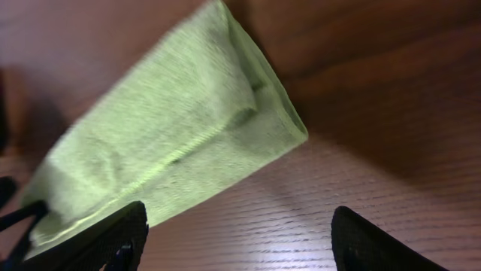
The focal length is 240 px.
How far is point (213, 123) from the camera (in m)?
0.162
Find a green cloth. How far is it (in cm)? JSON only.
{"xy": [194, 120], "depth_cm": 17.0}
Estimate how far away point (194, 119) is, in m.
0.170
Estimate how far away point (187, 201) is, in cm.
18.3
